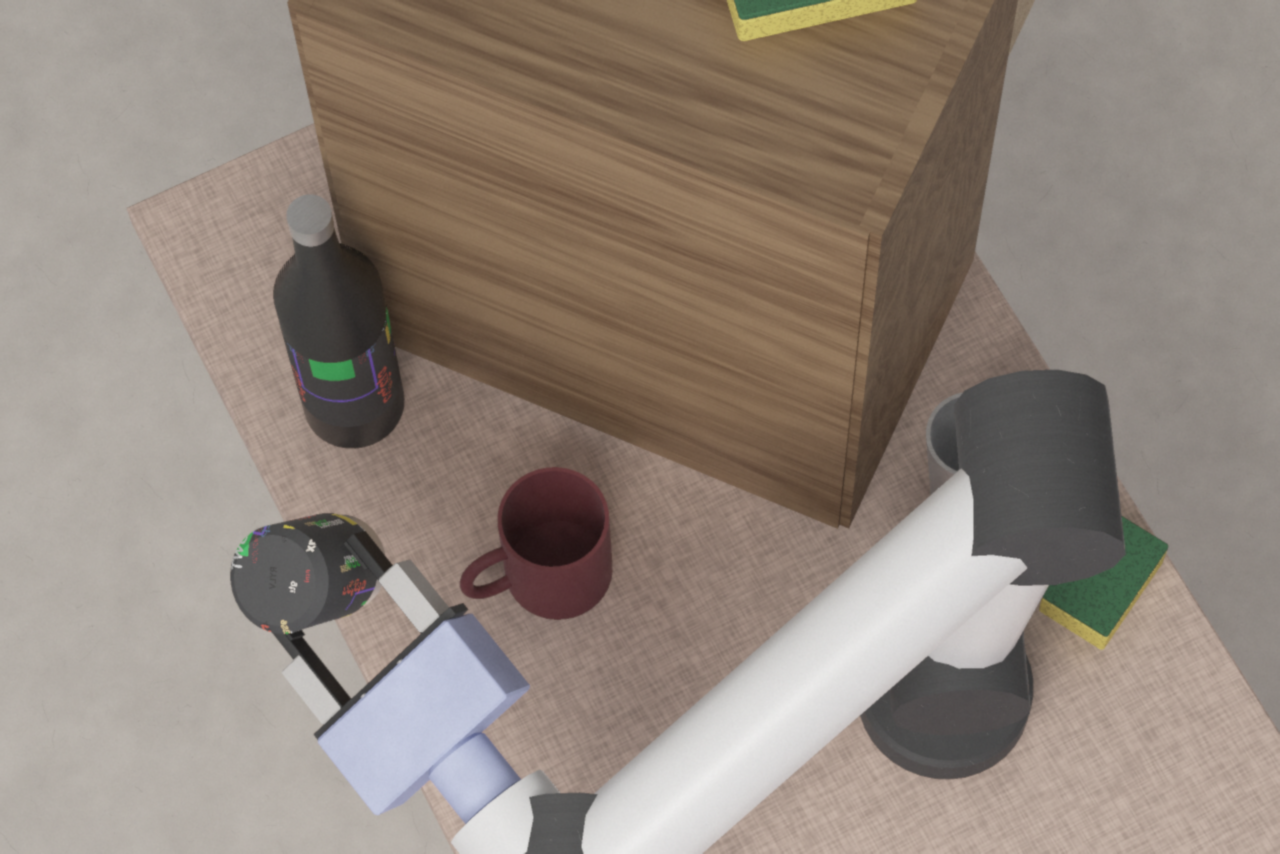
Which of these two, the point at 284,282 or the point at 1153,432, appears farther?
the point at 1153,432

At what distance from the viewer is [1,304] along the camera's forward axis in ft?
10.887

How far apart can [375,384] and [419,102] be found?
326 millimetres

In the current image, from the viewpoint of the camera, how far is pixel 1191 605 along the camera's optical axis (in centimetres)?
231.6

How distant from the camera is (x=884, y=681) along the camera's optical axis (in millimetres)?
1924

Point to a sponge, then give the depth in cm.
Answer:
(1107,590), 228.7 cm

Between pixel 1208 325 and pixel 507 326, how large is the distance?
120.9 centimetres

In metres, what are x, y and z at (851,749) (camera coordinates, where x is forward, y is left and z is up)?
(2.277, -0.150, -0.229)

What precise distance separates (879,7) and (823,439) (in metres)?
0.358

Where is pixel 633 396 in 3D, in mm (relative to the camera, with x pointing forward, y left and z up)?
(2295, 5, 22)

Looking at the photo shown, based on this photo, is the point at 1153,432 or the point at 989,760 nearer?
the point at 989,760

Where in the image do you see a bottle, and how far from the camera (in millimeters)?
[337,332], 2204 millimeters

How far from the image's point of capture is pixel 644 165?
1.967 m

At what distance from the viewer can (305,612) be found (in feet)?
6.471

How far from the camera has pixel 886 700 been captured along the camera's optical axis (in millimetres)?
2254

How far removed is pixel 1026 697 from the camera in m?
2.145

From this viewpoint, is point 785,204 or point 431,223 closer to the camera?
point 785,204

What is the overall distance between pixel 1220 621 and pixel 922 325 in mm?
978

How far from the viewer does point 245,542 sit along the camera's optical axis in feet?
6.517
